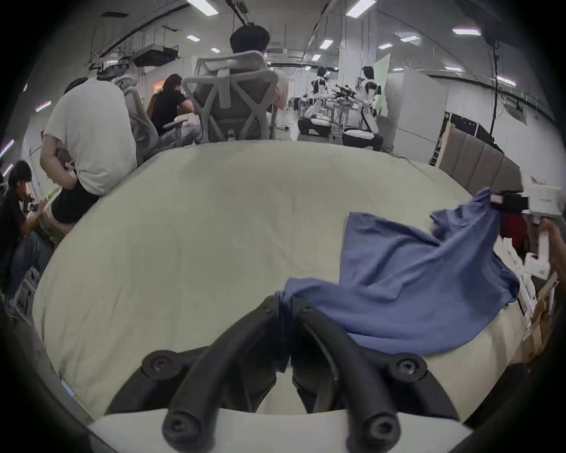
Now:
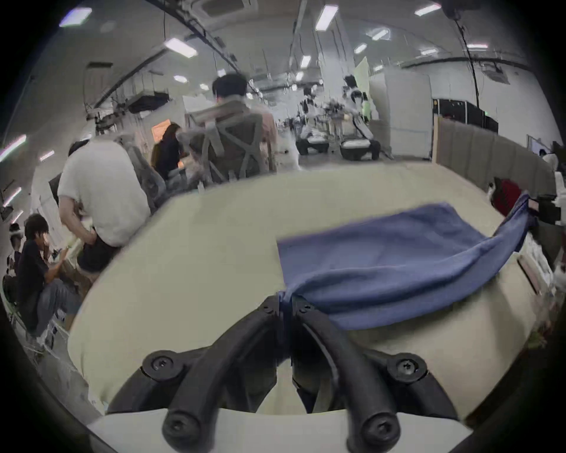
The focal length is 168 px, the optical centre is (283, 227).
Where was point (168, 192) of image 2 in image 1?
[160, 146]
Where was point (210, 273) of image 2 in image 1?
[195, 227]
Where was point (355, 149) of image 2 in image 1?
[358, 139]
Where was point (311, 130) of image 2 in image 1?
[315, 113]
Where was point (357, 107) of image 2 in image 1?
[368, 98]
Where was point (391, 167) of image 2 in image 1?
[398, 160]
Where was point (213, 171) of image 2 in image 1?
[212, 128]
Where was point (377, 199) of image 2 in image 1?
[386, 184]
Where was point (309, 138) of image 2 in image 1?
[312, 119]
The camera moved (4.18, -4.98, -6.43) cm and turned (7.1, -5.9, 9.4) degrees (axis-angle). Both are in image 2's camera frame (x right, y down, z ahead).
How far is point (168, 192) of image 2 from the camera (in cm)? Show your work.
In image 1: (160, 146)
Lens distortion: too large to triangulate
Depth by eye: about 124.7 cm
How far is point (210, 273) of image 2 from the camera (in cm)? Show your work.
In image 1: (195, 227)
Lens distortion: too large to triangulate
Depth by eye: about 39.2 cm
